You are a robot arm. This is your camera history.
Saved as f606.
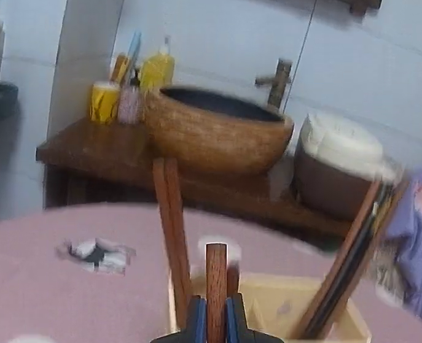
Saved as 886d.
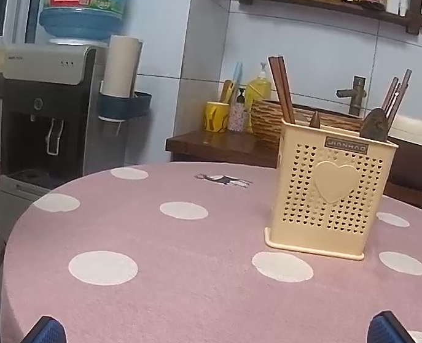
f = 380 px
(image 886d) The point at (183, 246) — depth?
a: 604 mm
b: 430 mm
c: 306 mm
b
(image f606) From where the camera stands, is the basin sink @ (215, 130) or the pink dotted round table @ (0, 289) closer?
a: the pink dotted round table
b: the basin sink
a
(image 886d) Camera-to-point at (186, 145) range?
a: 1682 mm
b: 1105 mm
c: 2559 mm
b
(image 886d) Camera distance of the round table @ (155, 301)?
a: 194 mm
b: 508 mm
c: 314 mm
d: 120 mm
c
